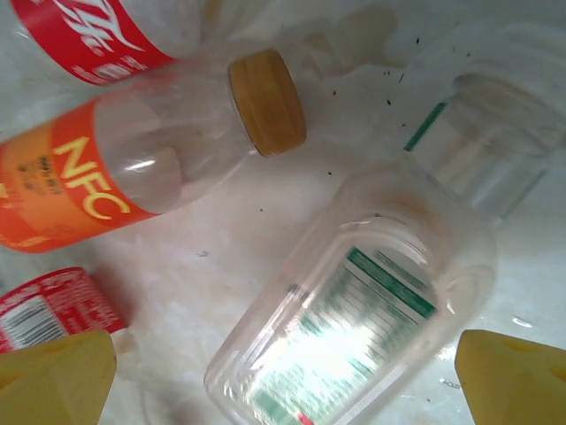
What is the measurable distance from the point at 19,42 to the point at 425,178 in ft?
0.593

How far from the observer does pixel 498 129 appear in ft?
0.447

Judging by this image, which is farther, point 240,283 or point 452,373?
point 240,283

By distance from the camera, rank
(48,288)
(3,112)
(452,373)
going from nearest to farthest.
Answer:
1. (452,373)
2. (48,288)
3. (3,112)

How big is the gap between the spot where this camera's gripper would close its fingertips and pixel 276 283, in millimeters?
83

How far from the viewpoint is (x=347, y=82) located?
0.153 m

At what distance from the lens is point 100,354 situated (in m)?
0.087

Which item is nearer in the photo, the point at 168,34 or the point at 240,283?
the point at 168,34

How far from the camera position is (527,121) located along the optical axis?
0.133m

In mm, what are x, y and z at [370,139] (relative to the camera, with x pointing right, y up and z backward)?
(39, 34, -153)

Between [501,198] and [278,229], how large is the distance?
0.097m

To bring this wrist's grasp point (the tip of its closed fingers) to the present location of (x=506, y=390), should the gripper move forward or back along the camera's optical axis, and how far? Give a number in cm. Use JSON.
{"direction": "back", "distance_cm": 1.9}

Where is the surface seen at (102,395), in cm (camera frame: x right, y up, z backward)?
(-4.7, -4.6, -8.8)

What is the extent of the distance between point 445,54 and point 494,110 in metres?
0.030

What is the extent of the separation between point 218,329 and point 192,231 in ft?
0.186

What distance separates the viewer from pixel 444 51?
0.455ft

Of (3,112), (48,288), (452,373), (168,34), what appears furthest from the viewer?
(3,112)

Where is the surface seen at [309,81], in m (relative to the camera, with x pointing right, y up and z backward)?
(0.012, 0.061, -0.158)

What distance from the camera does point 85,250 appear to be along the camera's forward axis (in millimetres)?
219

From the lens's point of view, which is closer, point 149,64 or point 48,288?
point 149,64

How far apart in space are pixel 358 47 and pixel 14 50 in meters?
0.215

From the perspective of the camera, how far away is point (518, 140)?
13.4 cm

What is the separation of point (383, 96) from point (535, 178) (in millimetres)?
68

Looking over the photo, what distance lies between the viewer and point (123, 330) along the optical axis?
20.6 cm

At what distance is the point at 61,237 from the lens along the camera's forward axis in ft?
0.496

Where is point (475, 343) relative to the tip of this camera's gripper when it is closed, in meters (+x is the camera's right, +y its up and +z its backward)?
(0.047, 0.004, 0.008)

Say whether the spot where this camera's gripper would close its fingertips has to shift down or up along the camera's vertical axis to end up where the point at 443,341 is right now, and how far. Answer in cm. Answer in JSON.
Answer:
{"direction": "down", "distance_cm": 2.0}
